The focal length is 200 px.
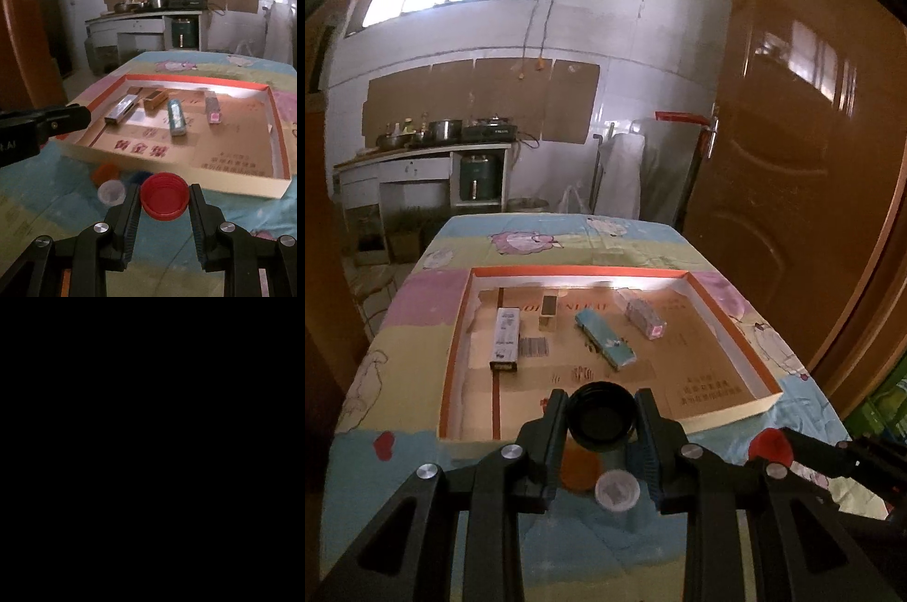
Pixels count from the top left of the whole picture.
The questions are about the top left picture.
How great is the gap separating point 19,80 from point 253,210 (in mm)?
418

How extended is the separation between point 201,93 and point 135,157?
219 millimetres

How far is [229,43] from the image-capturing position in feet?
5.728

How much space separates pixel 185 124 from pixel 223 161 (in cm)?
7.7

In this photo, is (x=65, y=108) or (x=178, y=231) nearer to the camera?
(x=65, y=108)

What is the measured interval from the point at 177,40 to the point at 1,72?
169.4 centimetres

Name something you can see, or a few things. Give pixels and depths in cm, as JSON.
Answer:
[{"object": "red cap", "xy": [164, 201], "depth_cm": 11.6}, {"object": "shallow tray", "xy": [234, 180], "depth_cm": 18.0}]

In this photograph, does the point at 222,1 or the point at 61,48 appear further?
the point at 61,48

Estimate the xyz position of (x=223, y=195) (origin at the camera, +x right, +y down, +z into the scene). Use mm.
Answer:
(78, 50, 195)

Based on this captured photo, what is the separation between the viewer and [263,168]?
0.212 metres

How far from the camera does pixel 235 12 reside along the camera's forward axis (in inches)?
59.27

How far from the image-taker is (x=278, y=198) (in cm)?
17.5

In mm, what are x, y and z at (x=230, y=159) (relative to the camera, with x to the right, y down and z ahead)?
(101, 14, 232)

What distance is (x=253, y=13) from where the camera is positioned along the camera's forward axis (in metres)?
1.444

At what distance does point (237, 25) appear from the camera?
158.4cm

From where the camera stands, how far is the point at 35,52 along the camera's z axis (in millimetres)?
310

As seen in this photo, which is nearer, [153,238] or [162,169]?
[153,238]

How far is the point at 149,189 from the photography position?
120 mm
